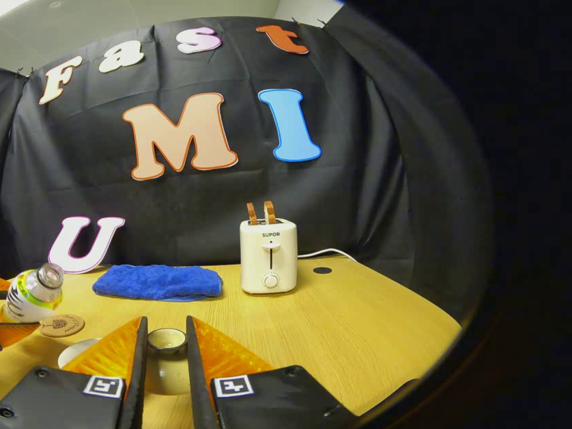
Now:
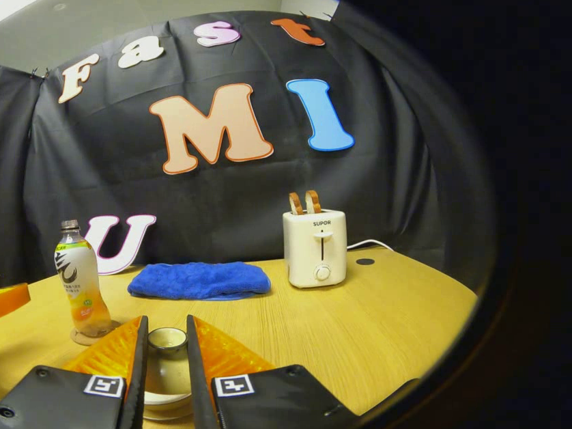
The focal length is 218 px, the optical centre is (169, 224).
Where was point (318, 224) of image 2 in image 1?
[267, 235]
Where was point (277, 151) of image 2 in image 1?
[242, 160]
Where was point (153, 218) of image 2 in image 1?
[122, 221]
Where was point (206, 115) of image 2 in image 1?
[175, 123]
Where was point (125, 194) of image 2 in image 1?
[97, 197]
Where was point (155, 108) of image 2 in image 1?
[127, 116]
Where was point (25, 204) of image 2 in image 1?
[3, 203]
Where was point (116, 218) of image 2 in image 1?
[87, 220]
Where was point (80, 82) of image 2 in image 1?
[62, 84]
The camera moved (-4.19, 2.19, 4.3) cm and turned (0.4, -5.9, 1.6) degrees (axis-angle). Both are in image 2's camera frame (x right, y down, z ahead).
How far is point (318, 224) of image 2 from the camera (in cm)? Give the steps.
In image 1: (267, 235)
Lens distortion: too large to triangulate
Depth by eye ≈ 34.9 cm
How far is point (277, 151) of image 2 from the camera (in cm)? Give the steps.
In image 1: (242, 160)
Lens distortion: too large to triangulate
Depth by eye ≈ 60.6 cm
